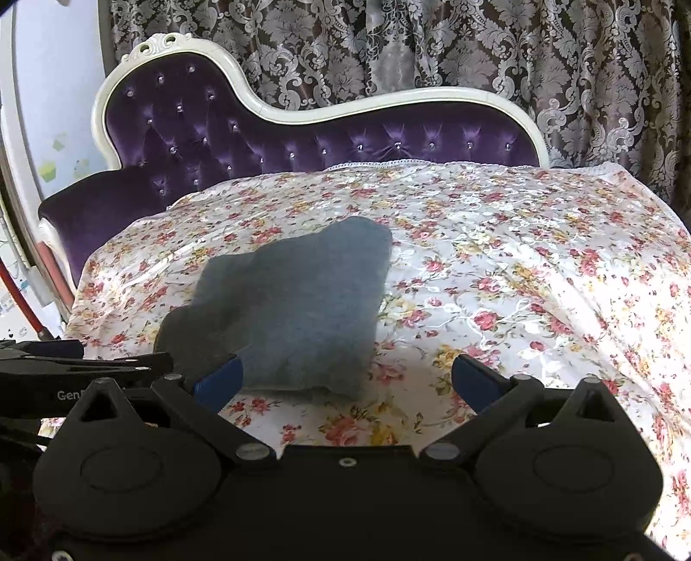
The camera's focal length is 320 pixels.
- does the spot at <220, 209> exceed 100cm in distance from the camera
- No.
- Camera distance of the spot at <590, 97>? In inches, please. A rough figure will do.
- 21in.
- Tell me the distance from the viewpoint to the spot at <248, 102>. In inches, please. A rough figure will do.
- 30in.
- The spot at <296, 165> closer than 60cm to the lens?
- No.
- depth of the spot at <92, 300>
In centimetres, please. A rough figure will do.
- 46cm.
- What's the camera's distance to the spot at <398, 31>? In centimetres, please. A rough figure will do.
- 58cm.
